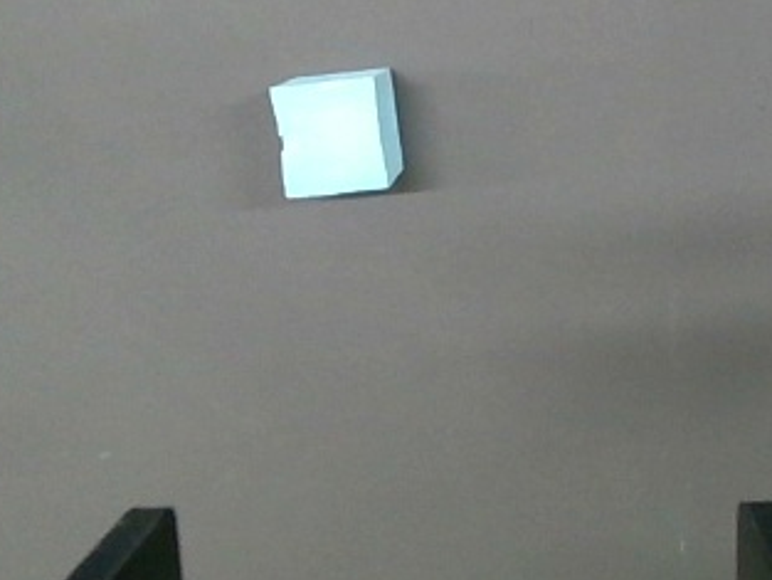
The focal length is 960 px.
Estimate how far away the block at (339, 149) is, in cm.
52.4
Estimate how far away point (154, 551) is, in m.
0.141
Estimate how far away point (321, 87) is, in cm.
51.9
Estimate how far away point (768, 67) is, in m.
0.568
